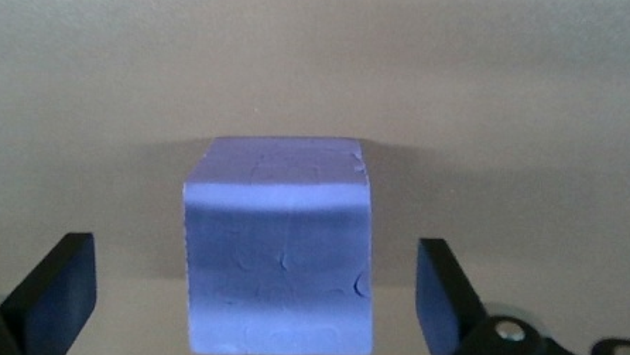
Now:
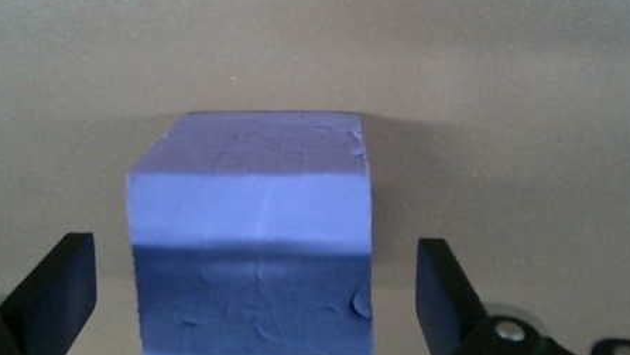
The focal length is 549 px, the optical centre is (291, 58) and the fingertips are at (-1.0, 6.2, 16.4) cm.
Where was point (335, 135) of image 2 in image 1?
[341, 156]
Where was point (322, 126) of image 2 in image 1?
[330, 149]
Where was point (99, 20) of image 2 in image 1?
[134, 52]
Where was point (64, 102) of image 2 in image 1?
[108, 127]
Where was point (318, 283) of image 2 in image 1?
[329, 269]
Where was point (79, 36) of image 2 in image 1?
[117, 67]
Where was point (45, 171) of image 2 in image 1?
[96, 186]
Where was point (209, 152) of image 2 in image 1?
[244, 167]
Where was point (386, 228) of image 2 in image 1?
[381, 234]
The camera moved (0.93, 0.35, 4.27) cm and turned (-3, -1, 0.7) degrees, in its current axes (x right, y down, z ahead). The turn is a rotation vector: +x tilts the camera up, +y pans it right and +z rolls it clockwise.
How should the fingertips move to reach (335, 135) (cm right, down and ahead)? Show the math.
Same point in image 1: (341, 156)
Lens distortion: small
With the camera's turn undone = (341, 156) rotated by (3, 1, -0.7) degrees = (351, 126)
Shift in x = 351 - 335 = 16 px
Pixels from centre = 351 - 291 = 60 px
Depth = (focal length × move right - pixels from centre × move ahead) / shift = (549 × 0.93 - 60 × 4.27) / 16 = (510.57 - 256.2) / 16 = 254.37 / 16 = 15.9 cm
Right of the camera = (x - centre x) × depth / focal length = (335 - 291) × 15.9 / 549 = 1.3 cm
Down from the camera = (y - centre y) × depth / focal length = (135 - 58) × 15.9 / 549 = 2.2 cm
Offset = (right, down, depth) - fingertips = (1.3, 2.2, 15.9) - (-1.0, 6.2, 16.4) = (2.3, -4.0, -0.5) cm
Between the fingers? no
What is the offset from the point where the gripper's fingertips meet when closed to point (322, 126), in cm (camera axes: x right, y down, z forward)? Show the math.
Same point in image 1: (330, 149)
Lens distortion: small
With the camera's turn undone = (330, 149) rotated by (3, 1, -0.7) degrees = (340, 119)
Shift in x = 340 - 322 = 18 px
Pixels from centre = 340 - 291 = 49 px
Depth = (focal length × move right - pixels from centre × move ahead) / shift = (549 × 0.93 - 49 × 4.27) / 18 = (510.57 - 209.23) / 18 = 301.34 / 18 = 16.7 cm
Right of the camera = (x - centre x) × depth / focal length = (322 - 291) × 16.7 / 549 = 0.9 cm
Down from the camera = (y - centre y) × depth / focal length = (126 - 58) × 16.7 / 549 = 2.1 cm
Offset = (right, down, depth) - fingertips = (0.9, 2.1, 16.7) - (-1.0, 6.2, 16.4) = (1.9, -4.1, 0.3) cm
Between the fingers? no
